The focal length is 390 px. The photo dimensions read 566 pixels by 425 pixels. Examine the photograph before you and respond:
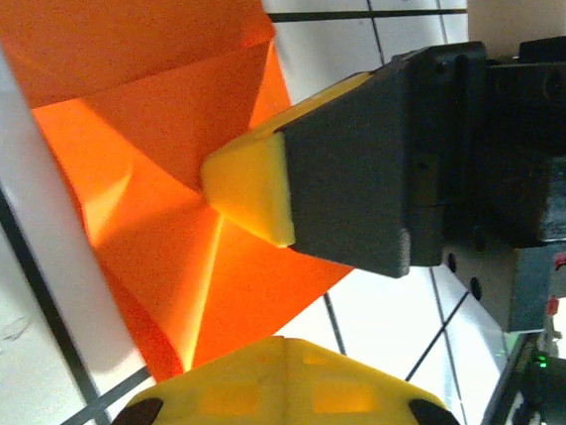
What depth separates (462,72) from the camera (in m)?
0.103

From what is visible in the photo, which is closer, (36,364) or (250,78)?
(36,364)

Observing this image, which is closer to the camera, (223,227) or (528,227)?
(528,227)

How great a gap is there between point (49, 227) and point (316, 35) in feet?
0.465

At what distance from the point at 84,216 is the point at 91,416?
5.5cm

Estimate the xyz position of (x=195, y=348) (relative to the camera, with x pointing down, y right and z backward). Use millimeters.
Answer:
(45, -29, -129)

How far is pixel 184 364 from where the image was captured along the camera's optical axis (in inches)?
4.73

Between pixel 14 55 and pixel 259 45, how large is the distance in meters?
0.082

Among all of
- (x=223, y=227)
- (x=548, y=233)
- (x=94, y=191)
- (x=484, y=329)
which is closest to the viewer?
(x=548, y=233)

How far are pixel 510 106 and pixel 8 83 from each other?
4.97 inches

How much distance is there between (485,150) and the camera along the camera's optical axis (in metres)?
0.101

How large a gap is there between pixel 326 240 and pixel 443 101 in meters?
0.049

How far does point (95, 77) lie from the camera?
0.363 feet

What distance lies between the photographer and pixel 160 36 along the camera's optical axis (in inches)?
4.96

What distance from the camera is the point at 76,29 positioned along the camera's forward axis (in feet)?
0.354

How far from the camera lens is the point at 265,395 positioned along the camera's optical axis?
0.216 feet

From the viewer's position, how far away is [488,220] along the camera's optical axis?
0.332 feet

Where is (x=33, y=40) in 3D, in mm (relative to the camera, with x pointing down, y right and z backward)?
(-45, -65, -100)

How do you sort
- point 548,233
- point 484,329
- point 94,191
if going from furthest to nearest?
point 484,329, point 94,191, point 548,233

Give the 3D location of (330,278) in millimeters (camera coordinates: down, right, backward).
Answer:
(30, 21, -175)

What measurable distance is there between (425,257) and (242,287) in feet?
0.216

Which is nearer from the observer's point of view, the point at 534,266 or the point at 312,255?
the point at 534,266

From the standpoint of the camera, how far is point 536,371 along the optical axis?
356 mm
